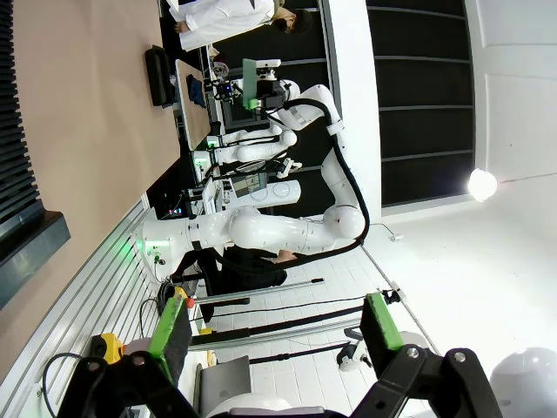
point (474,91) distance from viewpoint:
496.1 centimetres
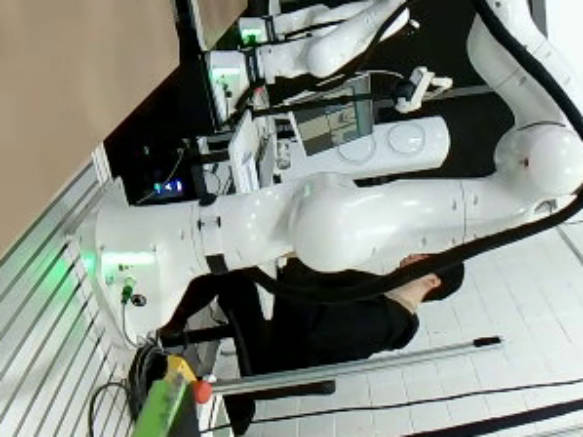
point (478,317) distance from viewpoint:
438.6 centimetres
